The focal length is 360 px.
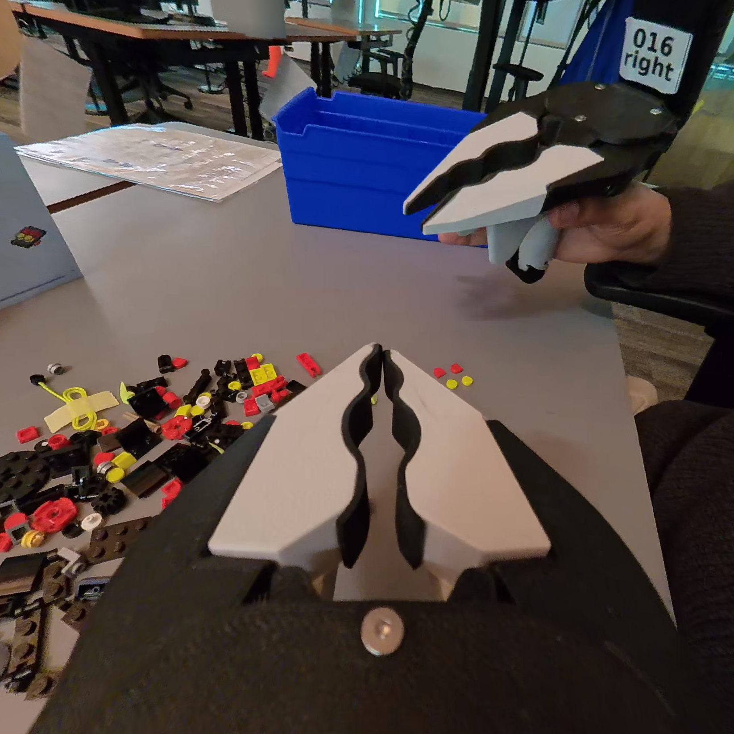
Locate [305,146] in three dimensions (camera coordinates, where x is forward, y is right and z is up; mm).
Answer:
(377, -60, 219)

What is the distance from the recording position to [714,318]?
30.2cm

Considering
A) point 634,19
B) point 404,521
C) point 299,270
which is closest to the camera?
point 404,521

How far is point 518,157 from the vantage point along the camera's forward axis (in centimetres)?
21.4

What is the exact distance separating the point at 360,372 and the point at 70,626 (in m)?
0.16

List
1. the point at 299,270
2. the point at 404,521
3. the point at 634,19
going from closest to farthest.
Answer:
the point at 404,521, the point at 634,19, the point at 299,270

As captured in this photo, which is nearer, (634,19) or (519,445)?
(519,445)

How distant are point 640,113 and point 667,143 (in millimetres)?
23

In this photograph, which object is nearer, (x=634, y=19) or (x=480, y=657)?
(x=480, y=657)

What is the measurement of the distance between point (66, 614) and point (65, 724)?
14.4cm

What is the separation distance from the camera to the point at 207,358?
0.27 metres

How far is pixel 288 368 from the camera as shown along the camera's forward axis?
10.51 inches

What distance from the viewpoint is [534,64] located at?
182.72 inches

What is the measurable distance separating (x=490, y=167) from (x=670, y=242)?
7.32 inches

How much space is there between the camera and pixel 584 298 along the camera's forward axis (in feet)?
1.24

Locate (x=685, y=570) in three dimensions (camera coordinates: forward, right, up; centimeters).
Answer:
(16.1, 15.6, -9.9)

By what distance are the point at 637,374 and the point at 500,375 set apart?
1.51 meters

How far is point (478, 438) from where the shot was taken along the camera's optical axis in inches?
3.42

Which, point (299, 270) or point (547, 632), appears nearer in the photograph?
point (547, 632)

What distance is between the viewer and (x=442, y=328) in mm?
317

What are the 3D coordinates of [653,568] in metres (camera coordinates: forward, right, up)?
(0.176, 0.153, -0.107)

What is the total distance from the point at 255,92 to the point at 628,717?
367.5 cm

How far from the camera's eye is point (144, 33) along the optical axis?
169.3cm
